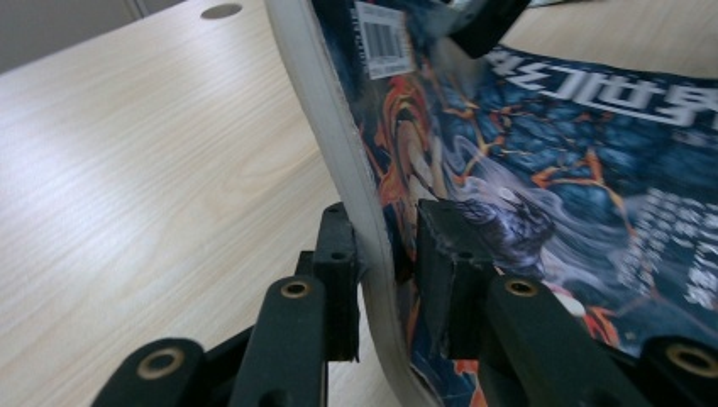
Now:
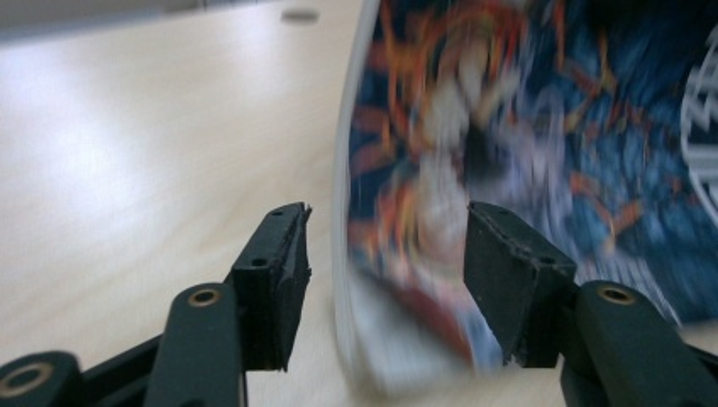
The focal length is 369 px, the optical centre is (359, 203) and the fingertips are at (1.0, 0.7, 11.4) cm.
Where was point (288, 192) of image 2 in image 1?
[217, 207]
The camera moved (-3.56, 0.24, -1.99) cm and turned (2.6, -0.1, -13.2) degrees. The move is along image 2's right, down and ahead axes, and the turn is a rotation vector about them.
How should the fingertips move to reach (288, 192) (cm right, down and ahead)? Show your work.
In image 1: (217, 207)
Lens distortion: small
With the camera's turn undone = (217, 207) rotated by (-2.6, 0.1, 13.2) degrees = (219, 191)
Parallax in x = 219 - 288 = -69 px
Pixels from centre = 219 - 359 = -140 px
Depth = (focal length * move right - pixels from centre * move ahead) / parallax = (369 * (-3.56) - (-140) * (-1.99)) / (-69) = (-1313.64 - 278.6) / (-69) = -1592.24 / (-69) = 23.1 cm
Right of the camera = (x - centre x) * depth / focal length = (288 - 359) * 23.1 / 369 = -4.4 cm
Down from the camera = (y - centre y) * depth / focal length = (192 - 203) * 23.1 / 369 = -0.7 cm
From the fingertips = (right, down, depth) - fingertips = (-4.4, -0.7, 23.1) - (1.0, 0.7, 11.4) = (-5.4, -1.4, 11.7) cm
Is that point where the fingertips would close? no
